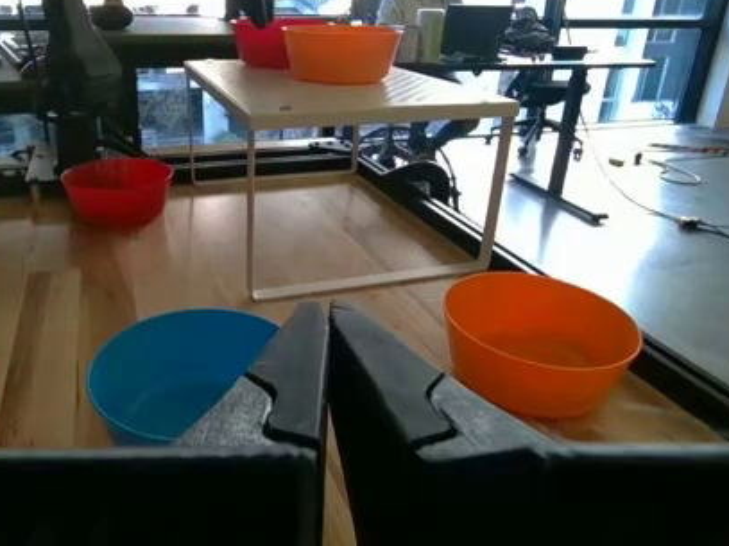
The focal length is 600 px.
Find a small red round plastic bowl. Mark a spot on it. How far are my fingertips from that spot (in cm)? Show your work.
Where the fingertips would meet: at (335, 331), depth ≈ 10.9 cm
Small red round plastic bowl: at (124, 196), depth ≈ 59.9 cm
Forward = object depth − fingertip depth = 59.9 − 10.9 = 49.0 cm
Right of the fingertips ≈ -16.5 cm
Down from the fingertips ≈ -5.3 cm
Distance = √(forward² + right² + down²) = √(49.0² + (-16.5)² + (-5.3)²) = 52.0 cm
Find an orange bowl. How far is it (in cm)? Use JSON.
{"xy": [545, 342], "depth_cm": 41.7}
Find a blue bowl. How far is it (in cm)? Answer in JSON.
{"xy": [171, 364], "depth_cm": 37.3}
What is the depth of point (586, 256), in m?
2.356
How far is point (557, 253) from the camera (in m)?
2.373
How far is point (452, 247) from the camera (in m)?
0.586
